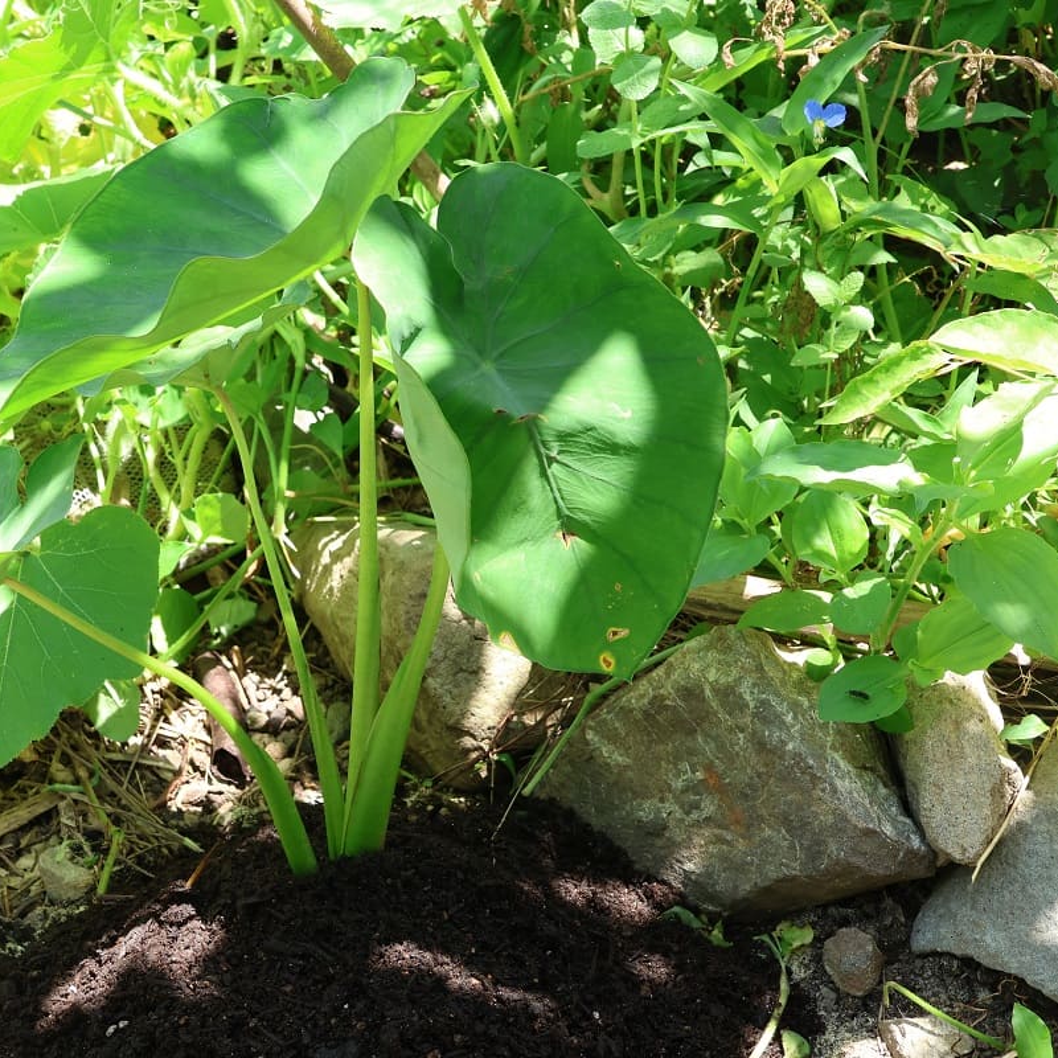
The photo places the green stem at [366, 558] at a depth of 1.127 metres.
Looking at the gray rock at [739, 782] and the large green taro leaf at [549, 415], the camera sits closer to the large green taro leaf.
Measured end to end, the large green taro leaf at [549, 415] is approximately 0.233 metres.
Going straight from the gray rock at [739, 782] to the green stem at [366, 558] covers 0.256 metres.
